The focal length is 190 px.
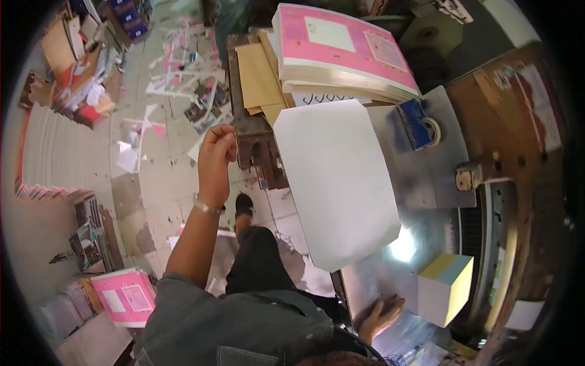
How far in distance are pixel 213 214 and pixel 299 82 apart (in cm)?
40.9

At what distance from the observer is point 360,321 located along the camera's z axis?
0.386 meters

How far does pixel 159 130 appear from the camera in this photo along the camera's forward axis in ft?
3.289

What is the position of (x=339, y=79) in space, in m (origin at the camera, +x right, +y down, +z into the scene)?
(0.155, -0.310, 0.488)

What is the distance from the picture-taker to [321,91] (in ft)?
1.673

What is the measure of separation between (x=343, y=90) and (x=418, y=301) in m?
0.749

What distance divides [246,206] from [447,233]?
3.657 feet

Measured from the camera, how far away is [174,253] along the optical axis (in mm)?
291

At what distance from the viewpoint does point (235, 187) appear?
112.5 cm

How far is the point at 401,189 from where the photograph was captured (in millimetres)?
638

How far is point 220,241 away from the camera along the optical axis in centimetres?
106.9

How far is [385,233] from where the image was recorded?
377 millimetres

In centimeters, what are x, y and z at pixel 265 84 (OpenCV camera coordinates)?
(-6.8, -29.8, 51.3)

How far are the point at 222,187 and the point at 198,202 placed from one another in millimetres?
56

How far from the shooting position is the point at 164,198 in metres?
1.008

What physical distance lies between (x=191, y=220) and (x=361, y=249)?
1.123 feet

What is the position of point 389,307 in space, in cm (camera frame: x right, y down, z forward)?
(28.7, 34.8, 38.7)

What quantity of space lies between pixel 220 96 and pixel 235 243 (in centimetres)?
97.4
